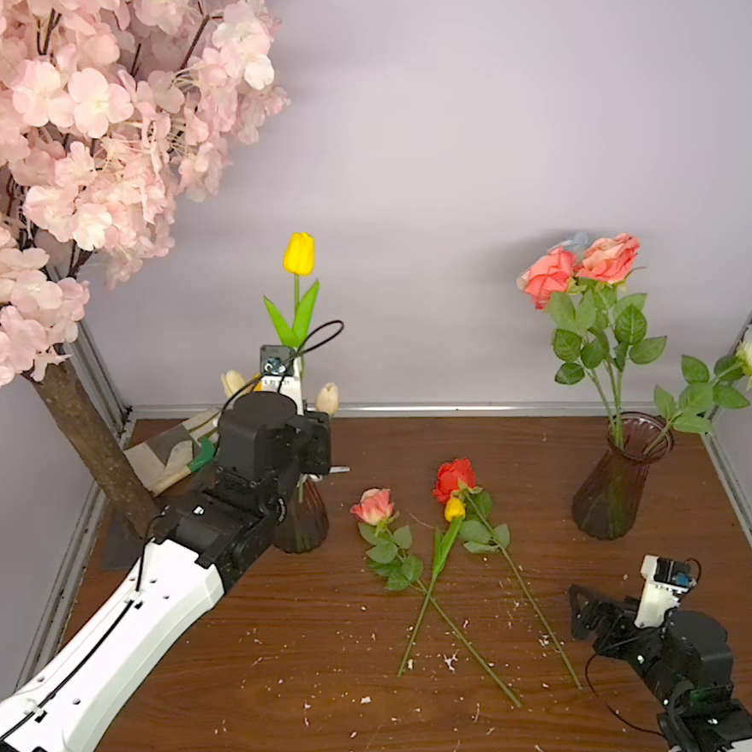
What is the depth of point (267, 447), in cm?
54.5
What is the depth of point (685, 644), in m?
0.648
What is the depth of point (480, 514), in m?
1.056
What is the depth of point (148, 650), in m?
0.469
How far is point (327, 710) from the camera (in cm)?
86.6
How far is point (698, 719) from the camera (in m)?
0.650
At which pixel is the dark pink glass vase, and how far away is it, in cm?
(606, 504), 101.7 cm
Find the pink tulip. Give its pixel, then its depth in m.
(427, 593), 0.969 m
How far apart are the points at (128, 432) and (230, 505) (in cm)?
75.9
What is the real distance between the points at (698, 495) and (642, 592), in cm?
43.2
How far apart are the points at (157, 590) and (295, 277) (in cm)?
37.2
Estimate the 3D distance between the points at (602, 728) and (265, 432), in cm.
64.7
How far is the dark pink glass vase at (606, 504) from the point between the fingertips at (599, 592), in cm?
20.1
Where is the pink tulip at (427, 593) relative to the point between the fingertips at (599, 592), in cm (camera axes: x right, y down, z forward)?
-23.1, 2.4, 10.3
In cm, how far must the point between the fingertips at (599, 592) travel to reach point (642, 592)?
10.2
